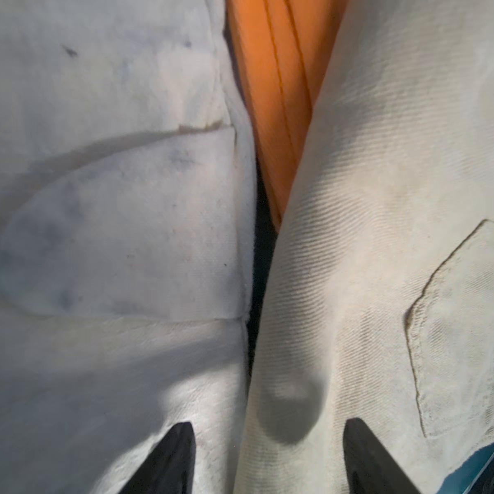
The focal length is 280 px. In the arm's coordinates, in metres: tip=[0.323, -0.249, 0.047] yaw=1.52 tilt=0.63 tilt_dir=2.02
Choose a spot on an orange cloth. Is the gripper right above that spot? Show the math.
Orange cloth: at (282, 31)
Spot straight below the gripper: (260, 393)
Gap right in the image ~ 0.014 m
Gap up in the image ~ 0.119 m
Image right, in the arm's axes = (cos(yaw), sin(yaw)) = (cos(1.52), sin(1.52)) = (0.051, 0.999)
Image up, in the arm's axes = (-sin(yaw), cos(yaw)) = (-0.999, 0.051)
Move = gap right * image right + gap up * image up = 0.014 * (0.051, 0.999) + 0.119 * (-0.999, 0.051) = (-0.118, 0.020) m
Goal = tip + move = (0.323, -0.249) + (-0.118, 0.020) = (0.205, -0.229) m
Length of the move = sqrt((-0.118)**2 + 0.020**2) = 0.120 m
Lined up (within 0.02 m)? 0.120 >= 0.02, so no
